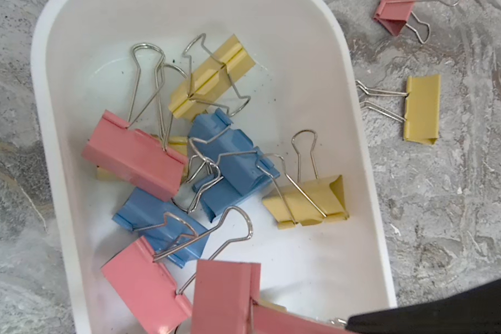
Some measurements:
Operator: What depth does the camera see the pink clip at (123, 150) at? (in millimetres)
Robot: Roughly 192mm.
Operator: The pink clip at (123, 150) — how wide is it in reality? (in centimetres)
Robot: My estimate is 2.7cm.
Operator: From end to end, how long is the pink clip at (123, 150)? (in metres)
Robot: Approximately 0.050m.
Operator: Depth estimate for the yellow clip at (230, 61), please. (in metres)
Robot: 0.198m or so.
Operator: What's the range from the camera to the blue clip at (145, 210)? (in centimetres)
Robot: The depth is 20.3cm.
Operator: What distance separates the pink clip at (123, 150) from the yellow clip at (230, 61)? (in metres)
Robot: Estimated: 0.071m.
